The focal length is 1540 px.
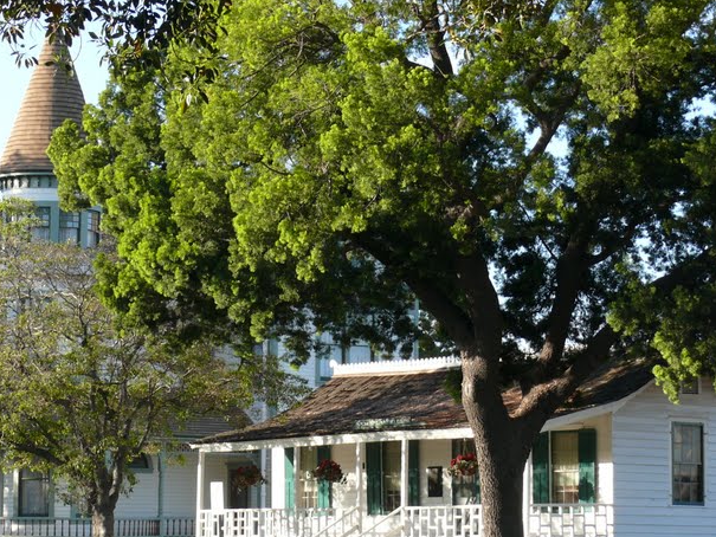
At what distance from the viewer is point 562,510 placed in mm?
29819

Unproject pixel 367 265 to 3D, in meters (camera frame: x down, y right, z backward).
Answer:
(-0.05, 0.16, -25.90)

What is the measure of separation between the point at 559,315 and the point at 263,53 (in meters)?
6.76

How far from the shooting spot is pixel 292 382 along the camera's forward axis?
41831 mm

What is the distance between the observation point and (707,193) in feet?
76.2

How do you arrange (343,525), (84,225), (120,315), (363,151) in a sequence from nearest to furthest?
(363,151) < (120,315) < (343,525) < (84,225)

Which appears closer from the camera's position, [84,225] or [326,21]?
[326,21]

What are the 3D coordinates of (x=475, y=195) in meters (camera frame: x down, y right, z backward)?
(-1.10, 1.78, -23.43)

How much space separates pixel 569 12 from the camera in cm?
2261

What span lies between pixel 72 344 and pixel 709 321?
17.2m

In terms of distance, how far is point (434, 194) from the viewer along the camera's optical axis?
2300 cm

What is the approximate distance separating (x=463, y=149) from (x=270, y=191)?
3085mm

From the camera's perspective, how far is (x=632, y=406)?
98.1 ft

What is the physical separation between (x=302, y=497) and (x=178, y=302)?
35.3 ft

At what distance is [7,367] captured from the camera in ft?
112

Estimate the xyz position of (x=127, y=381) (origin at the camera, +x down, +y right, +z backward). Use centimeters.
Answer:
(261, -532, -3546)

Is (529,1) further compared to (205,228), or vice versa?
(205,228)

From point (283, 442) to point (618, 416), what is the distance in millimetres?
8599

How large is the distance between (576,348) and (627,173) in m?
5.36

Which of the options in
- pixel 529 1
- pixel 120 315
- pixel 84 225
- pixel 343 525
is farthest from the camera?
pixel 84 225

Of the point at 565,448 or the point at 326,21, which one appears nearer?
the point at 326,21

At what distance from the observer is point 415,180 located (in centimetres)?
2259

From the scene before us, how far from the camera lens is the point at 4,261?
1410 inches
